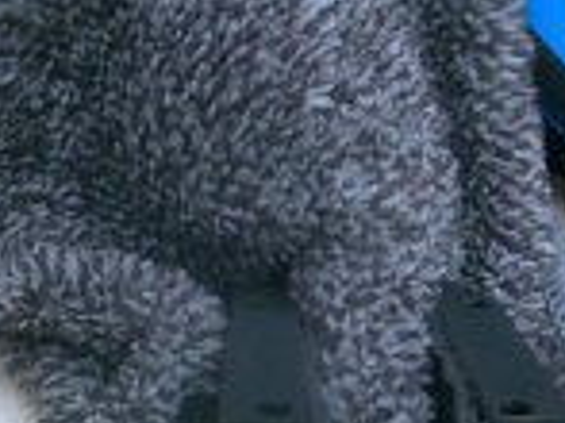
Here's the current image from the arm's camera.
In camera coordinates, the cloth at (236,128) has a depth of 8.8 cm.
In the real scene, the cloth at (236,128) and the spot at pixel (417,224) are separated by 2.2 cm, point to point.
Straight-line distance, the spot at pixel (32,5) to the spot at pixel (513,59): 5.2 cm.
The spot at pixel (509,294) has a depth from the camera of 10.1 cm.
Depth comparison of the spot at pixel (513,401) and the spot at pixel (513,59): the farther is the spot at pixel (513,59).
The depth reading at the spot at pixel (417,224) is 9.1 cm.
